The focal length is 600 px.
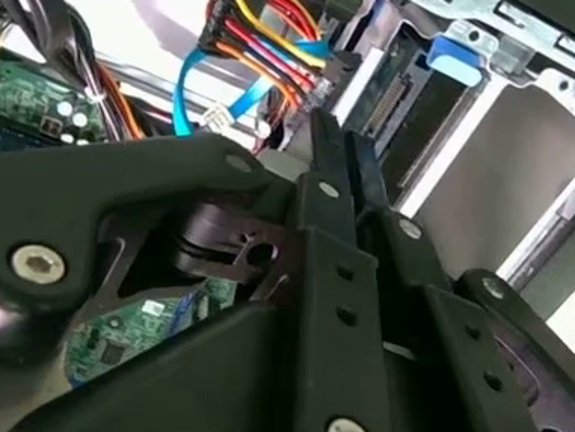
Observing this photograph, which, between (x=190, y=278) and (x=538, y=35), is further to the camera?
(x=538, y=35)

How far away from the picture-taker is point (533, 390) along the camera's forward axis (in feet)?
0.355

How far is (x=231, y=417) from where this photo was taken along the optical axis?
0.070 metres

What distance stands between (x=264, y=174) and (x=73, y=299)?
5.3 cm

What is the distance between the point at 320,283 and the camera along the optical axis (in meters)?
0.087

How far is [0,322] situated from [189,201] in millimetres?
42

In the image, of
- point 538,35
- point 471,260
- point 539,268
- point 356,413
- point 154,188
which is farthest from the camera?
point 471,260

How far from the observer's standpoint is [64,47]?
0.251 m

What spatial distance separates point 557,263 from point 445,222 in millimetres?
100

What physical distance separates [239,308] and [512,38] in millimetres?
140

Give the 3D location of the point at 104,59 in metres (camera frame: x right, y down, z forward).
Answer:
(-0.103, -0.088, 0.334)

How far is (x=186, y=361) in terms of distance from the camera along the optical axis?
0.243 ft

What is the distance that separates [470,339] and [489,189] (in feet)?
0.650

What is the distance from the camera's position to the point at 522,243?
21.1 cm

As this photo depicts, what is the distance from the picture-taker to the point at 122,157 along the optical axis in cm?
9.6

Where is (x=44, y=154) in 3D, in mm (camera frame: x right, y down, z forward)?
(-35, -9, 87)

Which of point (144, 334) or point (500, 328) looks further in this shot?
point (144, 334)

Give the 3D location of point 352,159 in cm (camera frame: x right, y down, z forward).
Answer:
(1.6, -1.4, 14.9)

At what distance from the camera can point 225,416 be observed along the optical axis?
0.229ft

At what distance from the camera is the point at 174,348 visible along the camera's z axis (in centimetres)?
7.5

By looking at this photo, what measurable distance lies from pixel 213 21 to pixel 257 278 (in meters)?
0.095

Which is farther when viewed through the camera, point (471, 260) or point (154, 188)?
point (471, 260)

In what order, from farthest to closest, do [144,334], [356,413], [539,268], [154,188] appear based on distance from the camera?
[144,334] > [539,268] > [154,188] > [356,413]
